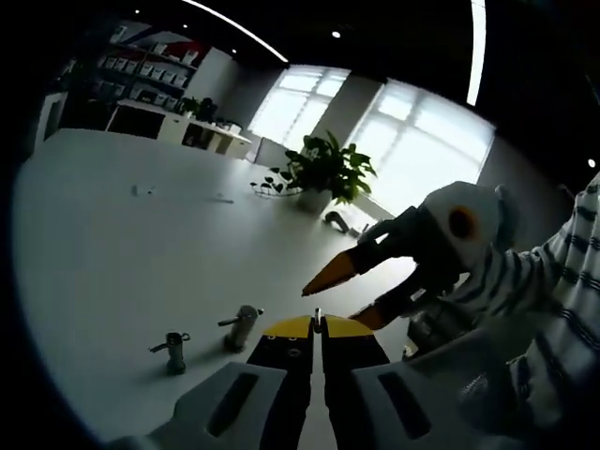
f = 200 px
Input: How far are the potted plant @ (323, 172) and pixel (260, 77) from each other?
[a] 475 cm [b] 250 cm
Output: a
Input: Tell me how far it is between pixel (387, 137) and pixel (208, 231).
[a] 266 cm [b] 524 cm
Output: a
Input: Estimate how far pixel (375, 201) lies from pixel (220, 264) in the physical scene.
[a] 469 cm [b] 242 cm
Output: b
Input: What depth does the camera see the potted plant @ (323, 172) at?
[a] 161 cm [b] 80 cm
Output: b
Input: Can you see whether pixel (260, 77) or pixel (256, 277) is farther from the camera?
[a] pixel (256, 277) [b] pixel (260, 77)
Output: b
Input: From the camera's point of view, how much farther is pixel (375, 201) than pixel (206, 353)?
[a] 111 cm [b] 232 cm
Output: b
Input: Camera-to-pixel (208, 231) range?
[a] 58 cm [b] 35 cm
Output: b
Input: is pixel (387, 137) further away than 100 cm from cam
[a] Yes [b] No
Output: a
